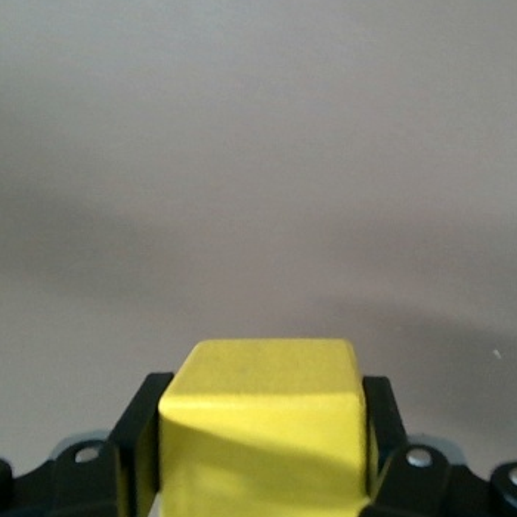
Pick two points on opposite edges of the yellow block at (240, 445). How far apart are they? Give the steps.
True size ≈ 4.7 cm
Endpoints: (160, 445), (365, 445)
Size in pixels = 365 − 160 = 205 px
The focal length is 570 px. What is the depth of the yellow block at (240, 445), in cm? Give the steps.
Distance from the camera = focal length × true size / size in pixels = 570 × 4.7 / 205 = 13.1 cm
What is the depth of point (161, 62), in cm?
33.3
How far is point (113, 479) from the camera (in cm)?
11.1
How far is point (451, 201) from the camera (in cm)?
32.6
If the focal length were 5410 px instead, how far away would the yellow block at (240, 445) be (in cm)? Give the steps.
Distance from the camera = focal length × true size / size in pixels = 5410 × 4.7 / 205 = 124.0 cm
